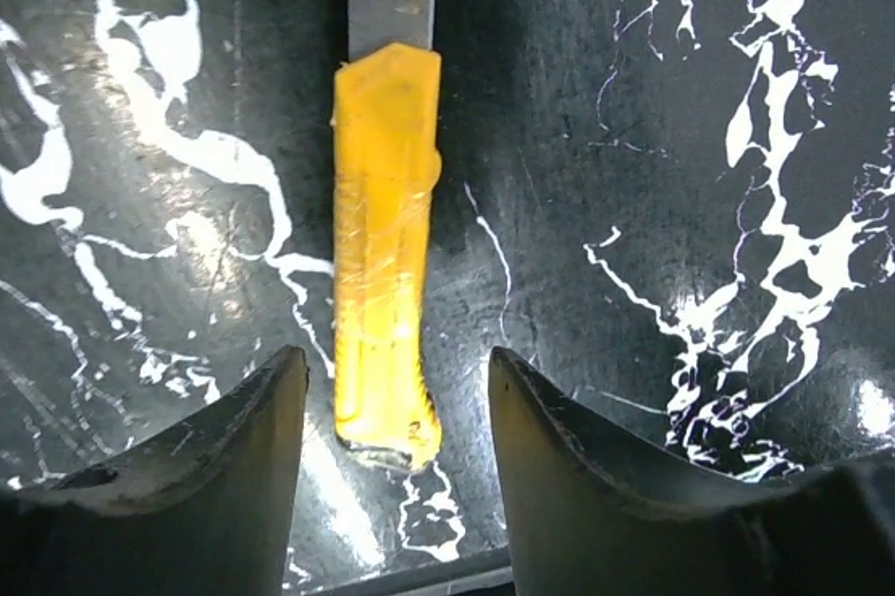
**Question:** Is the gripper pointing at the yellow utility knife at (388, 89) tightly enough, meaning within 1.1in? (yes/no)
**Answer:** no

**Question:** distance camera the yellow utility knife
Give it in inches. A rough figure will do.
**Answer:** 5in

